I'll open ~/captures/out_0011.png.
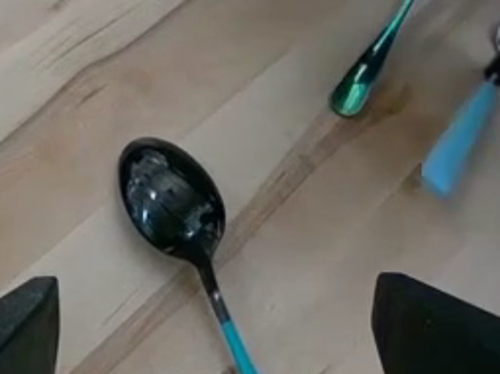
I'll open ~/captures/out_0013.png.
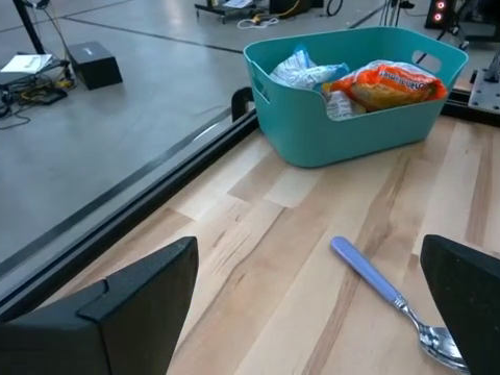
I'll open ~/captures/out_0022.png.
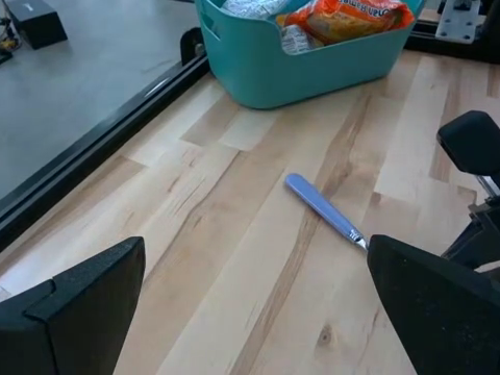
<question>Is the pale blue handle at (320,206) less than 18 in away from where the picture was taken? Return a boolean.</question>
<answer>True</answer>
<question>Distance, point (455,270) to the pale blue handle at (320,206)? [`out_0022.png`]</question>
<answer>Around 9.1 in</answer>
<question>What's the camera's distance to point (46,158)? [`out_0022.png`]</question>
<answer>Around 66.2 in</answer>
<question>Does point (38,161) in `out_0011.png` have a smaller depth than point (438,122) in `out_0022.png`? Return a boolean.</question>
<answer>True</answer>
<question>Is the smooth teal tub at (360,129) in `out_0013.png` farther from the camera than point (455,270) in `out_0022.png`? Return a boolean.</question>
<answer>True</answer>
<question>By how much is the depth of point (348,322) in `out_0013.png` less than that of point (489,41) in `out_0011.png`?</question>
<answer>4.3 in</answer>
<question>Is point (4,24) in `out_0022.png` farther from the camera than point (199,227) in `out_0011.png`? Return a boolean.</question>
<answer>True</answer>
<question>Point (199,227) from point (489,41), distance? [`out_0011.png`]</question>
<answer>Around 8.6 in</answer>
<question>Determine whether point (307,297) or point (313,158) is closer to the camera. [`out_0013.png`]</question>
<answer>Point (307,297)</answer>
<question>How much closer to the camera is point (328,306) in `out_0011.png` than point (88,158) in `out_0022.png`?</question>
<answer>2.1 in</answer>
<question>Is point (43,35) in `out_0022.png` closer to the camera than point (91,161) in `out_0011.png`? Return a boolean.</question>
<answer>False</answer>
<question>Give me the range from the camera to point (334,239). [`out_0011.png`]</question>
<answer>Around 12.2 in</answer>
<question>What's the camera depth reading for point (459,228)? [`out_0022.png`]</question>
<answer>Around 12.0 in</answer>
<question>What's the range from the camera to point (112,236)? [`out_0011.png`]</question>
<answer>Around 10.8 in</answer>
